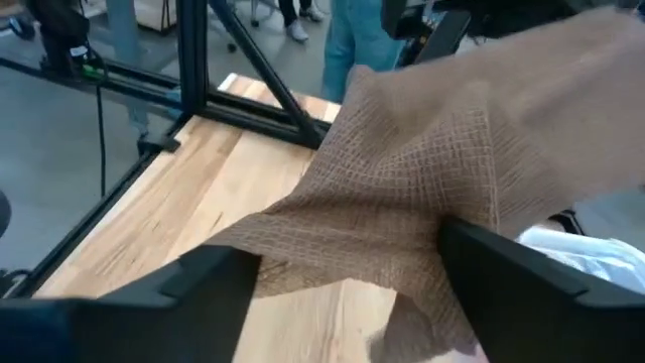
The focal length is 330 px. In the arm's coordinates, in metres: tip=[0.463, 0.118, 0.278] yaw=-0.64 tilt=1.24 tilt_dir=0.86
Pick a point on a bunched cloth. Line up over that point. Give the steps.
Bunched cloth: pixel (403, 171)
Where the gripper would land: (352, 234)
Offset right in the picture ≈ 0.008 m
Offset up in the picture ≈ 0.004 m
Picture right, in the arm's axes = (cos(yaw), sin(yaw)) = (cos(-0.64), sin(-0.64)) = (0.802, -0.597)
Picture up, in the arm's axes = (-sin(yaw), cos(yaw)) = (0.597, 0.802)
Move = offset right · picture right + offset up · picture up = 0.008 · (0.802, -0.597) + 0.004 · (0.597, 0.802) = (0.009, -0.002) m
Goal = tip + move = (0.463, 0.118) + (0.009, -0.002) = (0.472, 0.116) m
Distance to move = √(0.009² + (-0.002)²) = 0.009 m
Lined up before the move (within 0.02 m)? 0.009 < 0.02, so yes
